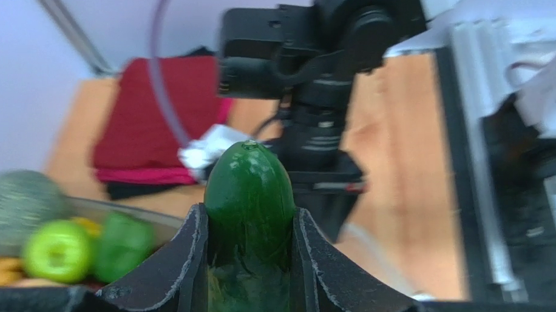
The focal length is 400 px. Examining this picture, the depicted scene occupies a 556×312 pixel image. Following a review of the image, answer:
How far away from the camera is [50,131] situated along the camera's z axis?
0.740m

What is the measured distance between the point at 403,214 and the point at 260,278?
467 millimetres

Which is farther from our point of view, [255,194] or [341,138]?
[341,138]

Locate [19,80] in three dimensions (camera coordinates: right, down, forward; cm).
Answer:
(-46.1, -13.5, 67.6)

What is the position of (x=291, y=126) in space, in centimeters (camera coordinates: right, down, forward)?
(1.1, -2.6, 35.0)

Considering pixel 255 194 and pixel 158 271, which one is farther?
pixel 255 194

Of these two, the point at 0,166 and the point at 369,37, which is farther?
the point at 0,166

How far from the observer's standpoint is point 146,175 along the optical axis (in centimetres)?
62.4

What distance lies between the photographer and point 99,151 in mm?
642

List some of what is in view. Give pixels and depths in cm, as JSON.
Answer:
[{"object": "cucumber", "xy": [249, 211], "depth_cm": 12.3}]

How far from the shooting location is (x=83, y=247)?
457 mm

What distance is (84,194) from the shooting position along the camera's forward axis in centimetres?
66.7

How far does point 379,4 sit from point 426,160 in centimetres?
38.3

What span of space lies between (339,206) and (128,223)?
26.1 centimetres

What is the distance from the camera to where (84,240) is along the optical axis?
462 mm

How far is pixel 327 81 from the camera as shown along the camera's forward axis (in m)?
0.318

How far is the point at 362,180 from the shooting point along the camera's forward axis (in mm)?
360

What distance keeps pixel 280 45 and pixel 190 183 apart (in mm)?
373
